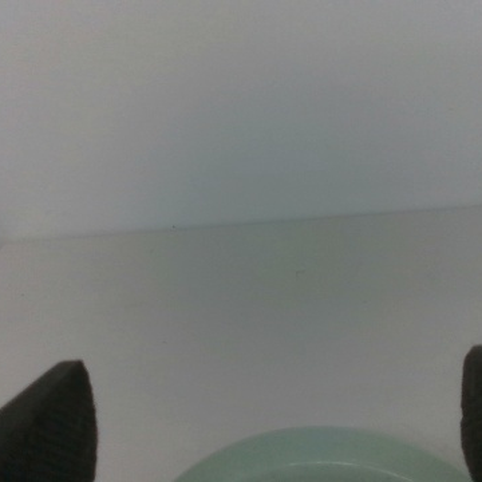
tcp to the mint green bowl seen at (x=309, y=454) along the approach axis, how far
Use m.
Approx. 0.182 metres.
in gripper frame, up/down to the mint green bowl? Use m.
0.167 metres down.
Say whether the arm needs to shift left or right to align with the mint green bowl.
Right.
